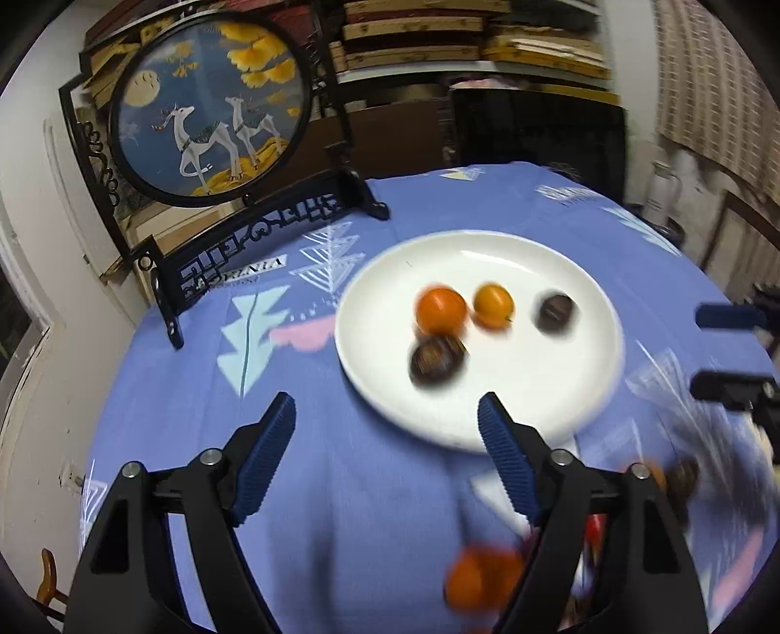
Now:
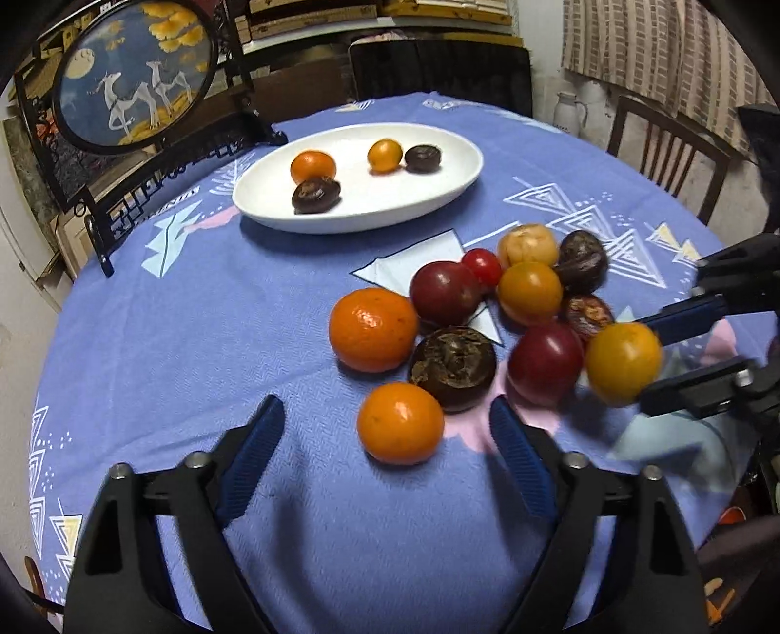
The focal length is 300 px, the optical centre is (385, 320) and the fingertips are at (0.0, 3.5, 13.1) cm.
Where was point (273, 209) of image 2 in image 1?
[383, 370]
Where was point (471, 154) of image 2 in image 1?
[607, 318]
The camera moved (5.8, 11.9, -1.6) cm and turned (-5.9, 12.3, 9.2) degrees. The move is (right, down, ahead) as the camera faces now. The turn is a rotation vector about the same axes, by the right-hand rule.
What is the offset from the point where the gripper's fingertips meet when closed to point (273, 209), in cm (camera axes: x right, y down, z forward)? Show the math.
Match in image 1: (383, 370)
Lens distortion: too large to triangulate
Depth: about 26.3 cm
Right of the camera: about -10.9 cm
Down from the camera: about -10.7 cm
From the fingertips = (right, down, depth) - fingertips = (-10.9, -10.7, 26.3) - (0.0, 3.5, 13.1) = (-10.9, -14.2, 13.2) cm
Between the fingers? no
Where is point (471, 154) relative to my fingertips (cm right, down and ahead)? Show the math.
Match in image 1: (607, 318)
Lens distortion: too large to triangulate
Depth: about 26.7 cm
Right of the camera: about 8.9 cm
Down from the camera: about -17.1 cm
From the fingertips = (right, down, depth) - fingertips = (8.9, -17.1, 26.7) - (0.0, 3.5, 13.1) = (8.9, -20.6, 13.6) cm
Between the fingers? no
